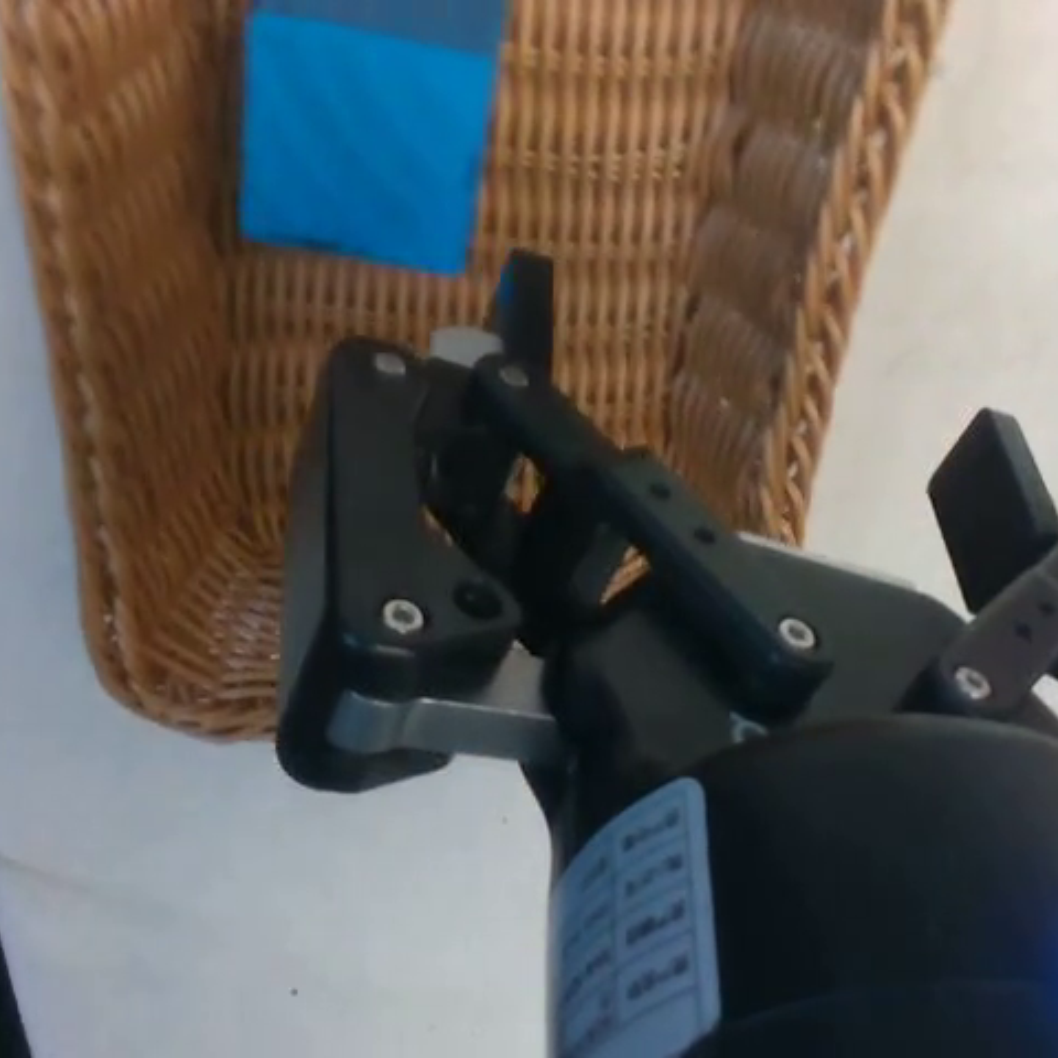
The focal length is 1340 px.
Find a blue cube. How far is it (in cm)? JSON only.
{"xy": [371, 133], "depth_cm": 28.1}
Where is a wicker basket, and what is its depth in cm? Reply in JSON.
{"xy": [128, 441], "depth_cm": 34.2}
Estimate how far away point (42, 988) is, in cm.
58.5
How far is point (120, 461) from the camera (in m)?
0.341
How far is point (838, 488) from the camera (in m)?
0.423
